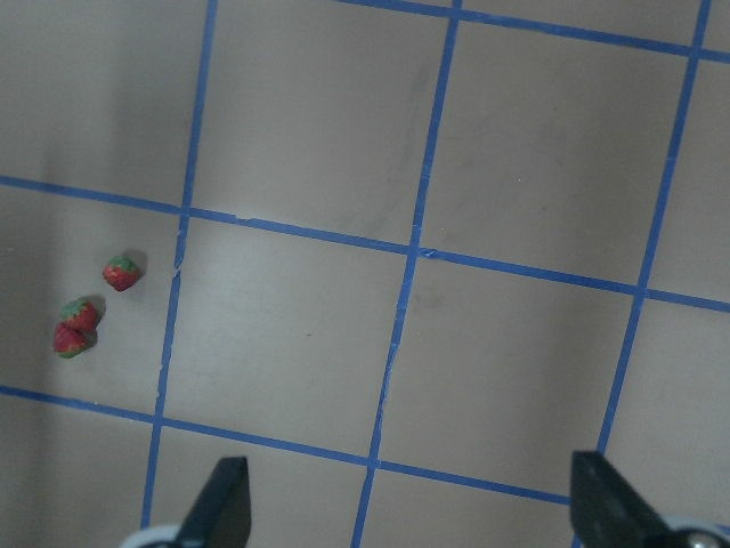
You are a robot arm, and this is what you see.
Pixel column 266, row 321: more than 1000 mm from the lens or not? no
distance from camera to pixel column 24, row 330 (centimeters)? It's roughly 58.2 cm from the lens.
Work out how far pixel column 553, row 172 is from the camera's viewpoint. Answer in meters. 0.531 m or so.
